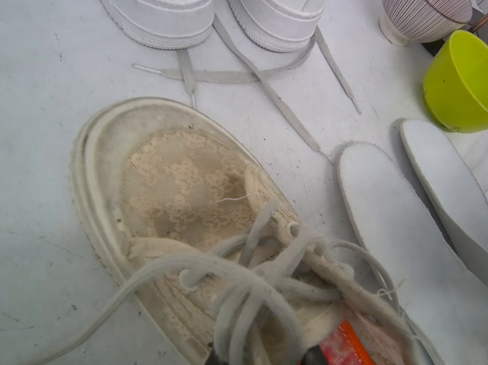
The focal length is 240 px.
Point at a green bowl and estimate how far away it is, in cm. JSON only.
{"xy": [469, 98], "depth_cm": 24.4}
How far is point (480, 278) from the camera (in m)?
0.21
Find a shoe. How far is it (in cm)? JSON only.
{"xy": [167, 21], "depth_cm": 16.3}
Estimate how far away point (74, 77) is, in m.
0.15
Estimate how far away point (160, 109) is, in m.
0.13
